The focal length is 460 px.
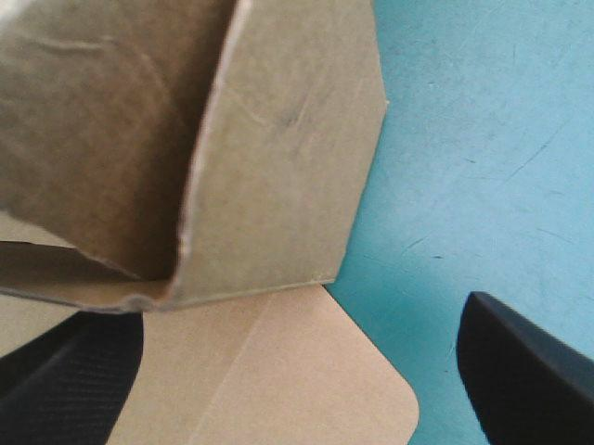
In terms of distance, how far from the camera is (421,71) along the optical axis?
0.857 feet

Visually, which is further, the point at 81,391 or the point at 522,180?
the point at 522,180

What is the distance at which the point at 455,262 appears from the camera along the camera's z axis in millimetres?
244

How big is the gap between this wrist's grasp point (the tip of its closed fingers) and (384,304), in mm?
136

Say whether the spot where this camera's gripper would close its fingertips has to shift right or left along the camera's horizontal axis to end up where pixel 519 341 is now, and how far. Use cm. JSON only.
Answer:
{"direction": "right", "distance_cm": 4.4}

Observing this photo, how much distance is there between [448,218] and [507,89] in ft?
0.254

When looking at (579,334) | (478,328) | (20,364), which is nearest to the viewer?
(20,364)

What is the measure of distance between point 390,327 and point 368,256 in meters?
0.039

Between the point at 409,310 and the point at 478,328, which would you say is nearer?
the point at 478,328

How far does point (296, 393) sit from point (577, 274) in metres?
0.158

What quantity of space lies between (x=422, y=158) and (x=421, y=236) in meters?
0.043

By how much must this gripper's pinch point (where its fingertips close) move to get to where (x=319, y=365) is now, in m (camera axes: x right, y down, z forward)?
(0.011, 0.057, 0.128)

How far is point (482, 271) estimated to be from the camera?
24.1 centimetres

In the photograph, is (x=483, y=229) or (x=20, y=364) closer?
(x=20, y=364)

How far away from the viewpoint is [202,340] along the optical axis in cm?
26.3

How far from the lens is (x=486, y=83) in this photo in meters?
0.254

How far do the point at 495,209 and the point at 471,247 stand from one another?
0.024 m

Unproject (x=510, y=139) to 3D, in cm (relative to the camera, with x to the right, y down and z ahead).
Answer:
(11.5, -3.3, 24.8)

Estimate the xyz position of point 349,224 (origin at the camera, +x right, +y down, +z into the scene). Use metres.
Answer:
(0.027, 0.012, 0.234)

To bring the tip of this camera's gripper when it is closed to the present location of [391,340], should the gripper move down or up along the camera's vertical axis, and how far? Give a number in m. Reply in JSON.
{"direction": "down", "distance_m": 0.042}

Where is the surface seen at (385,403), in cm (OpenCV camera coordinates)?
(4.7, 10.6, 24.2)

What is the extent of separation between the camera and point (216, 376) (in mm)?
259

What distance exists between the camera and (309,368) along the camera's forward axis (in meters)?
0.251

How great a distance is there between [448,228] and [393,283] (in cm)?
4.2

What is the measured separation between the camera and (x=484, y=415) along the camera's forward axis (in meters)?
0.108

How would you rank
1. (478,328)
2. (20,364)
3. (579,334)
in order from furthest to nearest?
(579,334), (478,328), (20,364)

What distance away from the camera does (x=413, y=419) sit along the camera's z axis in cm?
23.8
